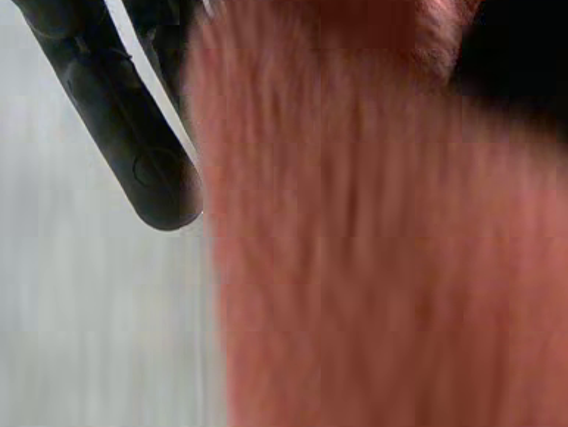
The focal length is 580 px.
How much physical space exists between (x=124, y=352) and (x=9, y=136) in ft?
0.719

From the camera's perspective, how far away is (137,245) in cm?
55.3

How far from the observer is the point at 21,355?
501mm

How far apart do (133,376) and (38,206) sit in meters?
0.174

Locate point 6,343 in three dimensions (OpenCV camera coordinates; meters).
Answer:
(-0.233, 0.110, 0.500)

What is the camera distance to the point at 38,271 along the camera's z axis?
1.702 ft

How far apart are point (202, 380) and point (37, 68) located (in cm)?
32.9

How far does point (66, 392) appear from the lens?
50.9cm

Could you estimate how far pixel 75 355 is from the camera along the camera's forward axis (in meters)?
0.517

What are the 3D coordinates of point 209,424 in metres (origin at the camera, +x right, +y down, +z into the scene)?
(-0.069, 0.199, 0.546)

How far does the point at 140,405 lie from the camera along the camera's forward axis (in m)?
0.528

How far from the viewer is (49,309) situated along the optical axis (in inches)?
20.31

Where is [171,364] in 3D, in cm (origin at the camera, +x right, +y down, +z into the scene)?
(-10.4, 14.1, 54.4)

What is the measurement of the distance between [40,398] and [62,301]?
83 millimetres

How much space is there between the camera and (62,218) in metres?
0.534

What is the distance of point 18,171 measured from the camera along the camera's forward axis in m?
0.528
